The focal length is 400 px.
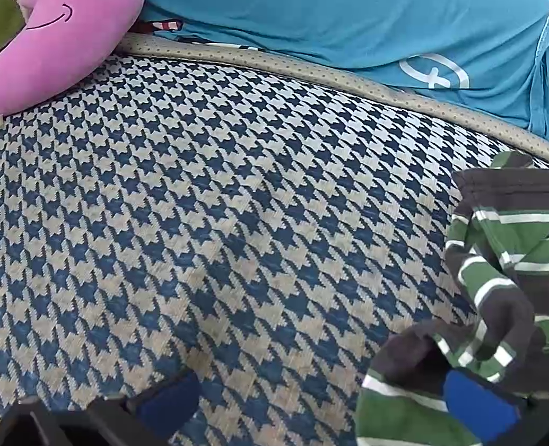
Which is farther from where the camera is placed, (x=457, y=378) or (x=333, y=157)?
(x=333, y=157)

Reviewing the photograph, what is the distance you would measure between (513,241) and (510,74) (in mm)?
231

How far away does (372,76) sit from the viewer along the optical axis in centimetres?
40.3

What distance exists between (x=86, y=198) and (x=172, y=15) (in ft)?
0.977

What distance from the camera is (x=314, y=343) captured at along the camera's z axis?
20.5 cm

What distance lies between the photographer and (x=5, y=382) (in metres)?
0.169

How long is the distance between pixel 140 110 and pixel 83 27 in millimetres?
109

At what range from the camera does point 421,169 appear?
1.013 feet

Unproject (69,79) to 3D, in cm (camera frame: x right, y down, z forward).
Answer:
(-20.5, -14.7, 33.5)

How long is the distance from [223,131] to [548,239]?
0.875ft

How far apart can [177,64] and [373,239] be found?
0.975 feet

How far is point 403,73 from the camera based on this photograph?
1.286 ft

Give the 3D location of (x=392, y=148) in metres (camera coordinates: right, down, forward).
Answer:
(0.099, -0.065, 0.325)

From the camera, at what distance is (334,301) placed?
0.735 feet

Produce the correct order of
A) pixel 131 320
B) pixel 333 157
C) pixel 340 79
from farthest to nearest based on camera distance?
pixel 340 79 → pixel 333 157 → pixel 131 320

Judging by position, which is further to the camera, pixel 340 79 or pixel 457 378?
pixel 340 79

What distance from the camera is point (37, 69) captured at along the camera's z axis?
0.307 metres

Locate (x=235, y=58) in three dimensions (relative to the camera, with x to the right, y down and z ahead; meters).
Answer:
(-0.046, -0.180, 0.404)

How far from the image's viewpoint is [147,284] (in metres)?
0.225

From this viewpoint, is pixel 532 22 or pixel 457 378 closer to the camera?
pixel 457 378

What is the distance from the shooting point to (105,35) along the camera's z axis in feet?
1.106

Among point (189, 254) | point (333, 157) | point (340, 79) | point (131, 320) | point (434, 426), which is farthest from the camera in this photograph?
point (340, 79)

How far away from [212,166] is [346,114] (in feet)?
0.456
